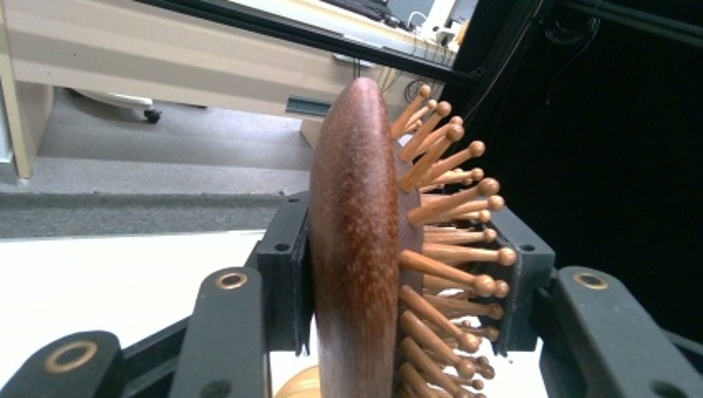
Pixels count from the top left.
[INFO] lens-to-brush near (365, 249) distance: 7.0cm
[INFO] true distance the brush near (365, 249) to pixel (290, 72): 131.5cm
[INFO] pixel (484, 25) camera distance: 116.1cm
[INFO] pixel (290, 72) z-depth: 128.2cm
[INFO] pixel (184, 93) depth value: 118.8cm
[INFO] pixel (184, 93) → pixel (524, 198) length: 125.7cm
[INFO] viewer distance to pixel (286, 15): 111.6cm
